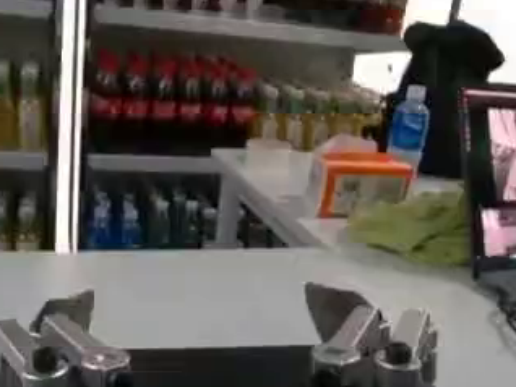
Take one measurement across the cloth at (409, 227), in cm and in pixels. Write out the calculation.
Physical size ≈ 8.2 cm
Edge pixels: (409, 198), (409, 258)
Size in the image = 258 - 198 = 60 px
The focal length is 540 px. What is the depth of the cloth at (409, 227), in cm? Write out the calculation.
Depth = focal length · physical size / size in the image = 540 · 8.2 / 60 = 73.8 cm
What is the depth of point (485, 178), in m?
0.67
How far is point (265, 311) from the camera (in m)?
0.53
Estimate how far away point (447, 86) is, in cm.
121.9
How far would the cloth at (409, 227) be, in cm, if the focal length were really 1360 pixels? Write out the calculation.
Depth = focal length · physical size / size in the image = 1360 · 8.2 / 60 = 185.9 cm
